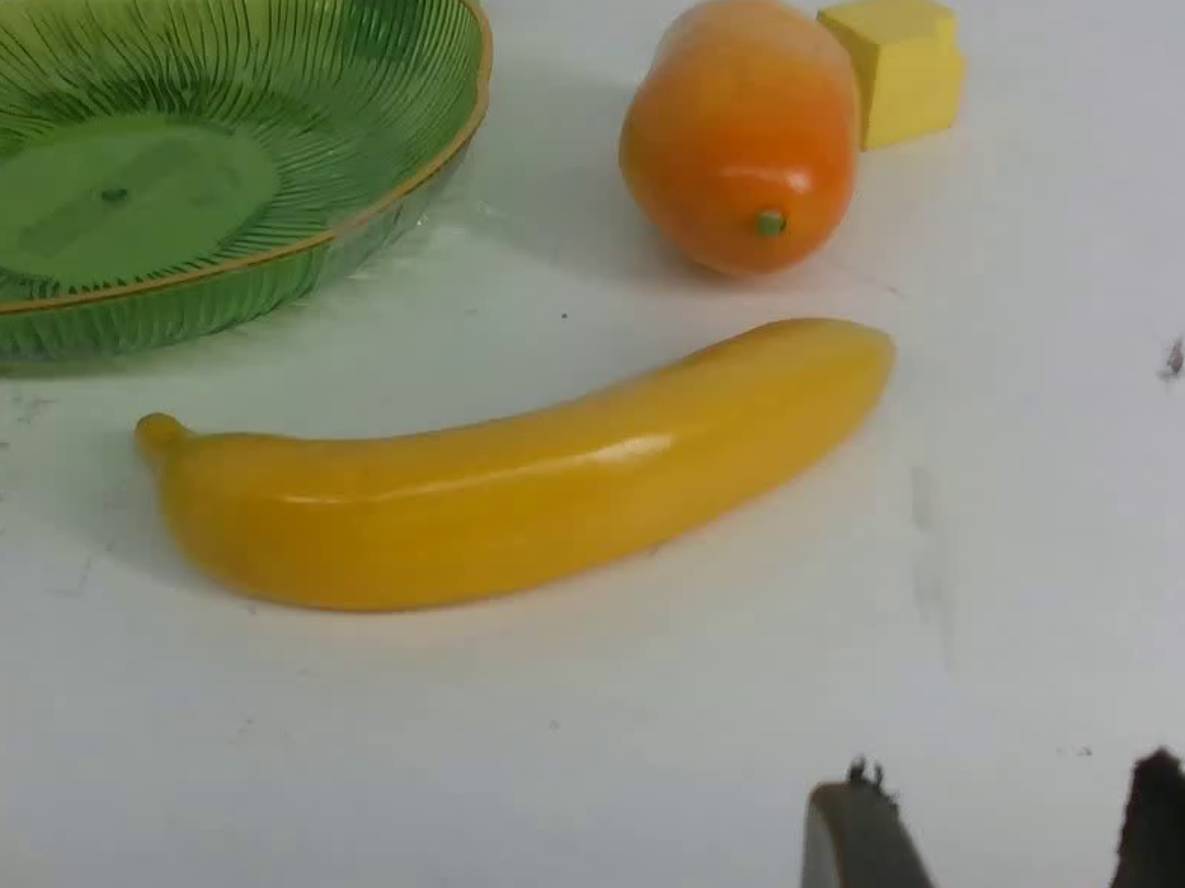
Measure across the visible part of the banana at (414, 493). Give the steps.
Real size ≈ 16.1 cm
Edge pixels: (167, 530), (857, 427)
Size in the image = sqrt((857 - 167)^2 + (530 - 427)^2) = 698 px
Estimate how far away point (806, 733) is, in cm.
27.2
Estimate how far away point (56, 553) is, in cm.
32.4
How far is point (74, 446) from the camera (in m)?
0.35
